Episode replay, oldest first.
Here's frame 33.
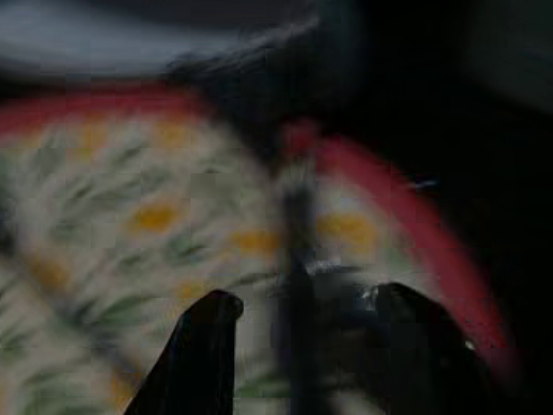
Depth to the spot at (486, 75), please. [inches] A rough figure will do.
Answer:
13 in
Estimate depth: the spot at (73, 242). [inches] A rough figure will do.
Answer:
9 in
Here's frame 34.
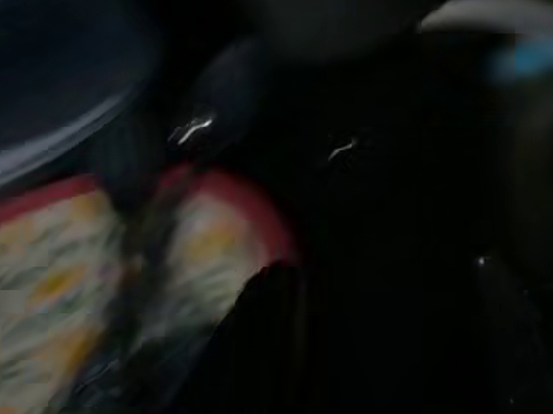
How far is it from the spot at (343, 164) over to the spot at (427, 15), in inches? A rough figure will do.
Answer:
4 in
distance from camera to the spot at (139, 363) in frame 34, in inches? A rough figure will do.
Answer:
7 in
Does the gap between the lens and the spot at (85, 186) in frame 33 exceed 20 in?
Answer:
No
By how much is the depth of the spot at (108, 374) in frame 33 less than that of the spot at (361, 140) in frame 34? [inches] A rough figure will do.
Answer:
3 in
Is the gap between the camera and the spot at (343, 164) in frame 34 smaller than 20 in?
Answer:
Yes
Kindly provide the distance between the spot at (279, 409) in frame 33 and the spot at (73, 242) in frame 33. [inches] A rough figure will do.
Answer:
4 in
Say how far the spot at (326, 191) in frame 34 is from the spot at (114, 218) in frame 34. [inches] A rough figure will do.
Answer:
4 in
